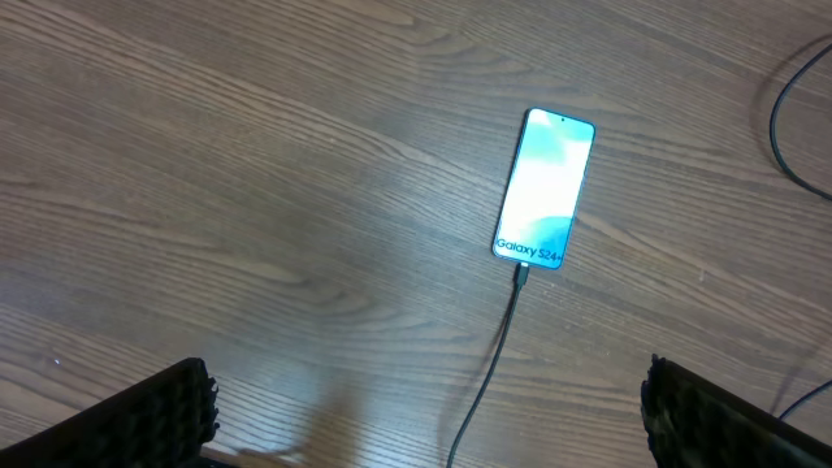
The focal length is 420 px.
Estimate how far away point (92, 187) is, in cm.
40.1
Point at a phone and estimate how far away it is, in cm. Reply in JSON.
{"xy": [555, 137], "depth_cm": 43.2}
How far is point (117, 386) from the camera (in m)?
0.41
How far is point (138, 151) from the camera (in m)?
0.40
